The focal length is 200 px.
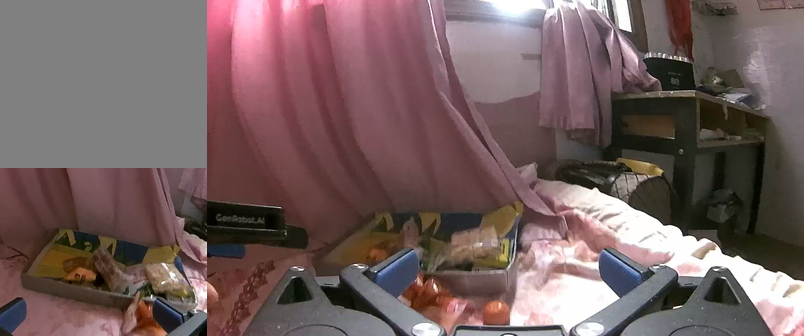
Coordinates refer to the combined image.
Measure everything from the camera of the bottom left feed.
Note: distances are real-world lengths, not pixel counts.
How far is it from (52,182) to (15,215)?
0.14 metres

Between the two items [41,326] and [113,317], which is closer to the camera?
[41,326]

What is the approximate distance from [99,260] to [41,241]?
177 mm

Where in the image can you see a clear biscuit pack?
[110, 270]

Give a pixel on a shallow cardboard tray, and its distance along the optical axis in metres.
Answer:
(72, 289), 0.359 metres

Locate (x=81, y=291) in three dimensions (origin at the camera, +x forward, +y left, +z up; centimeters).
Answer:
(35.9, 3.9, -7.3)

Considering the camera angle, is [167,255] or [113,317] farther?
[167,255]

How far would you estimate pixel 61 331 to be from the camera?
30.1cm

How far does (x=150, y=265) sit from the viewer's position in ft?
1.49

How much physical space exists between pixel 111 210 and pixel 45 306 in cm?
33.6

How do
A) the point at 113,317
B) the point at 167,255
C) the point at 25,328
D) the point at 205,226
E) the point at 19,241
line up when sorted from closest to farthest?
1. the point at 25,328
2. the point at 113,317
3. the point at 19,241
4. the point at 167,255
5. the point at 205,226

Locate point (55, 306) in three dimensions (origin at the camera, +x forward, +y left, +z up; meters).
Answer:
(0.347, 0.088, -0.101)

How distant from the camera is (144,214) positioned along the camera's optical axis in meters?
0.56

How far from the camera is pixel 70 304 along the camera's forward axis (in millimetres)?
359

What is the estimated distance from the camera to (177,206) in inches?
32.83

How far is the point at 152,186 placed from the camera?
0.50 metres

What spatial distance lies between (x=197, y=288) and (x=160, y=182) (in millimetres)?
289

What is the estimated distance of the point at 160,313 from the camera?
0.12m

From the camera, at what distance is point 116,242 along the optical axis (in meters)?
0.58
